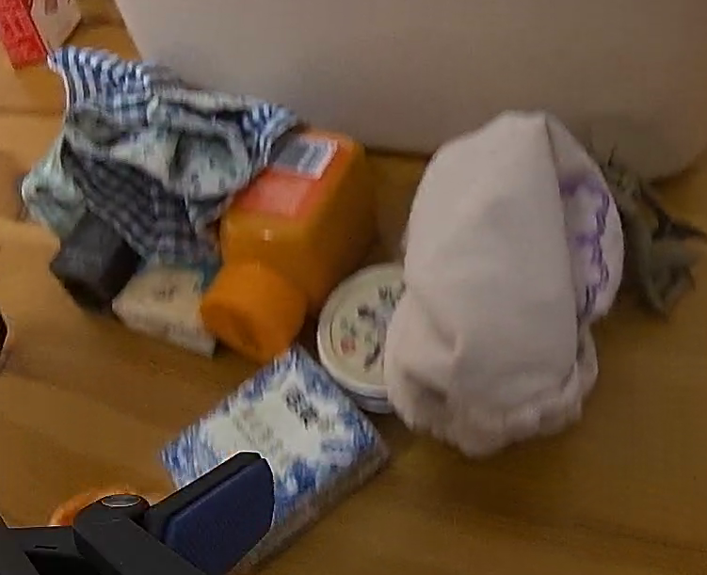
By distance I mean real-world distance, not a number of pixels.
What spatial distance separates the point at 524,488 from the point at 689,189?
155 mm

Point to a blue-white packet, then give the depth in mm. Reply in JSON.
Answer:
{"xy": [278, 428], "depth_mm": 221}

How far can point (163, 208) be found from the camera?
0.254 m

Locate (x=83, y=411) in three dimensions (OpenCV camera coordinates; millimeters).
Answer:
(-112, 49, 267)

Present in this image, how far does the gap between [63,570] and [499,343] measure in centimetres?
12.7

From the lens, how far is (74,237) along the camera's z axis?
28.0 centimetres

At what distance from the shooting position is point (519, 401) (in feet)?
0.597

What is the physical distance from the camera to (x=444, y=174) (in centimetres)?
22.0

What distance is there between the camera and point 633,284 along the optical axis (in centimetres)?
24.0

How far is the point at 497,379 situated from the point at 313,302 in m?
0.089

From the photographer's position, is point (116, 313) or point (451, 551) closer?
point (451, 551)

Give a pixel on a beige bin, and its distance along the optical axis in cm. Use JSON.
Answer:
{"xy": [438, 51], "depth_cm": 24.6}

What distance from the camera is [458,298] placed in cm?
18.4

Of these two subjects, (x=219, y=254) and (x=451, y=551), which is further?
(x=219, y=254)

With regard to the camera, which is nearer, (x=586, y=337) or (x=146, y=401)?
(x=586, y=337)

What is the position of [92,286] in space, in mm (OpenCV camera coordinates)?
(-106, 0, 268)

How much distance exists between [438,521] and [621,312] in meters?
0.105

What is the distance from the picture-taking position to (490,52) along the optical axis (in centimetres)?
23.9

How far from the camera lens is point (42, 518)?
0.241 meters
